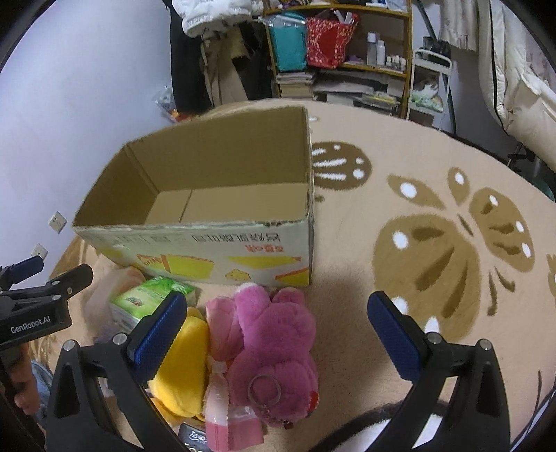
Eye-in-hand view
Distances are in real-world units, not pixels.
How far do you reckon pixel (444, 287) is from pixel (378, 395)?
=> 5.0 inches
Tell me how far into the scene the yellow plush sits, measured from the camera.
=> 4.4 inches
Find the real distance, not the image one, between pixel (184, 352) and the cluttered shelf at (341, 59).
=> 42.7 inches
At which pixel can you see a green tissue pack, and how far away, in inches?
=> (149, 296), 6.4 inches
